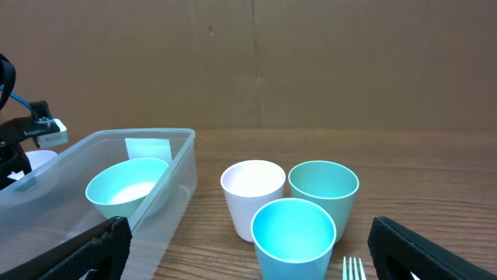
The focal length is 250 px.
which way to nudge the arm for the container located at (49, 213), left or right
left
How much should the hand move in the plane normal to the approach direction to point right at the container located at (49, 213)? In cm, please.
left by 26.3 centimeters, down by 15.7 centimeters
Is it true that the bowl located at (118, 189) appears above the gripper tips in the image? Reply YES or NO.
YES
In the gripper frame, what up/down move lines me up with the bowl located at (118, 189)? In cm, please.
down by 17.3 centimeters
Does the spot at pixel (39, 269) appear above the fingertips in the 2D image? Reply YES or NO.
NO
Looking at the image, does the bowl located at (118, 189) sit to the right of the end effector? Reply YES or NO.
NO
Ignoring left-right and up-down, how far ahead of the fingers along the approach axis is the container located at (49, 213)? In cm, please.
18.7 centimeters
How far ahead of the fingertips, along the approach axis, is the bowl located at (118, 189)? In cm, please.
26.4 centimeters
